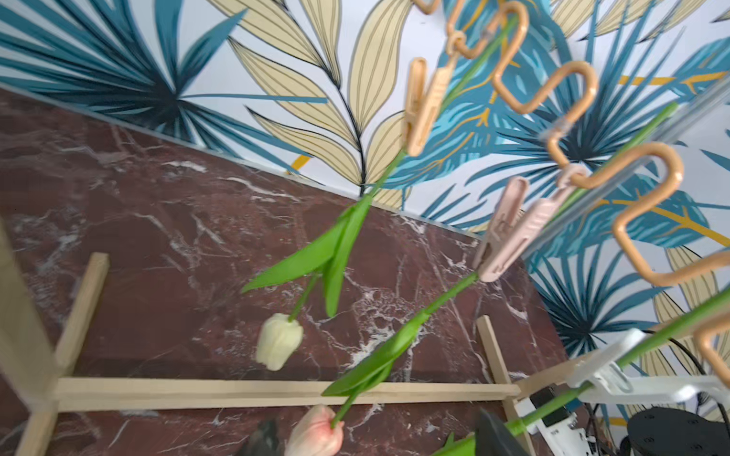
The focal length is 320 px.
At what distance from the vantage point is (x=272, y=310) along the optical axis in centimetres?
43.5

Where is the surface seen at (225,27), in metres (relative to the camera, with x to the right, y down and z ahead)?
(-0.184, -0.249, 0.451)

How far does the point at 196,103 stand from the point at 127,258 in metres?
0.250

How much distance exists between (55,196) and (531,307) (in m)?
0.881

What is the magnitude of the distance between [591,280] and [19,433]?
97.8 centimetres

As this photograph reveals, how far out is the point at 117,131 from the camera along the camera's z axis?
48.1cm

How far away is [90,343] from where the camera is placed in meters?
0.322

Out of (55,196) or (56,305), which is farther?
(55,196)

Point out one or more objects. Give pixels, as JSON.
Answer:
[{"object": "pink tulip", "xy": [316, 442]}, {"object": "cream-white tulip", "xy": [278, 341]}]

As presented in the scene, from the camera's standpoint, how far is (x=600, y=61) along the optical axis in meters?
0.567

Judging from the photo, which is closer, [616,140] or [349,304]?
[349,304]

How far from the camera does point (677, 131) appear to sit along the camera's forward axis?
0.669m

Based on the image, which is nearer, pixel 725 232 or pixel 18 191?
pixel 18 191

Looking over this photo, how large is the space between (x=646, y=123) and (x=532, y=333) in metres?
0.491

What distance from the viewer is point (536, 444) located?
0.514 metres

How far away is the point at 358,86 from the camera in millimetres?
538

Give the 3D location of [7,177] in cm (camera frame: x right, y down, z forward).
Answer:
(-39.6, -5.1, 37.7)

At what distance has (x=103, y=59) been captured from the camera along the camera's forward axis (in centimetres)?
45.8
